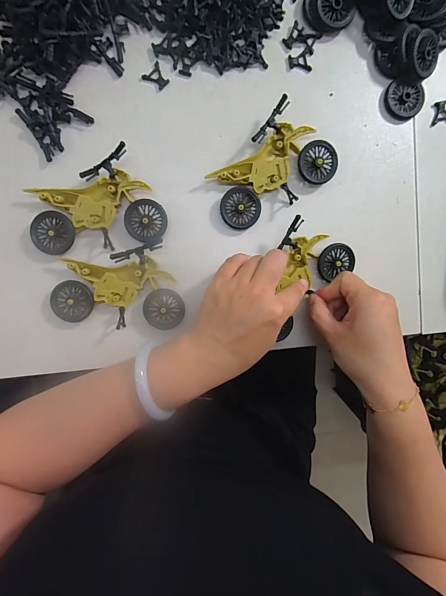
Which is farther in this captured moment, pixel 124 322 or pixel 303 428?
pixel 303 428

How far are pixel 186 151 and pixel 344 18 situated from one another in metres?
0.184

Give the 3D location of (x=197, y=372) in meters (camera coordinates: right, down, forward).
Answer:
(-0.021, 0.060, 0.254)

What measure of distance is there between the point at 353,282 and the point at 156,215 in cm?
18.4

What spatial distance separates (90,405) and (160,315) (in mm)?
96

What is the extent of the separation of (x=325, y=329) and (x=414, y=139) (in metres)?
0.210

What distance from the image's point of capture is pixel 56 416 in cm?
25.3

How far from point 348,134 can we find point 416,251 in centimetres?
13.5

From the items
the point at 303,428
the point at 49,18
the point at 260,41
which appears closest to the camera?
the point at 49,18

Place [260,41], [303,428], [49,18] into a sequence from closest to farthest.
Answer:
[49,18]
[260,41]
[303,428]

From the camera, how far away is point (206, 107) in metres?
0.291

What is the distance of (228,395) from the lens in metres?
0.397

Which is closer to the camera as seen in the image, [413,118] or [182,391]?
[182,391]

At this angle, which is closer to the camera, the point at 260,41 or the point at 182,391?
the point at 182,391

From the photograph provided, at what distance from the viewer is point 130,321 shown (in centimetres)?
30.1

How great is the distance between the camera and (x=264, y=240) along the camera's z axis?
1.011 ft

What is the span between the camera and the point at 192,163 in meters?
0.296

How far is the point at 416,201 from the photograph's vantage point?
0.314m

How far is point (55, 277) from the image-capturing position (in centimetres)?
29.1

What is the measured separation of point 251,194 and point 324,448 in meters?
0.450

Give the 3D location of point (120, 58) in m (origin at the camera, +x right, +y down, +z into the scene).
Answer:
(-0.092, -0.213, 0.280)

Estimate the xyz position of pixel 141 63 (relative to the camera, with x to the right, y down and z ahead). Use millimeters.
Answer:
(-73, -210, 281)

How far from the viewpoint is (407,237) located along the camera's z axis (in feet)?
1.049
